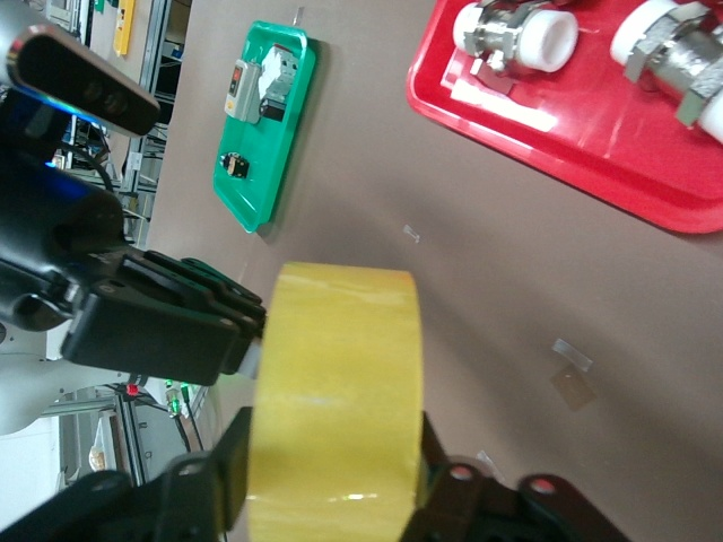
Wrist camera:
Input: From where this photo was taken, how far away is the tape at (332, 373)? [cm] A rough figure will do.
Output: 13 centimeters.
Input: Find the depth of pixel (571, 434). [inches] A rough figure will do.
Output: 13 inches.
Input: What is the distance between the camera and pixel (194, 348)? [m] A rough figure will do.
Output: 0.21 meters.
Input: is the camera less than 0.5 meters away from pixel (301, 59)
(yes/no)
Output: No.
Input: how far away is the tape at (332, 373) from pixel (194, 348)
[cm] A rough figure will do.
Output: 11 centimeters.
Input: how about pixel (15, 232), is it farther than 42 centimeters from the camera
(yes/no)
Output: No.
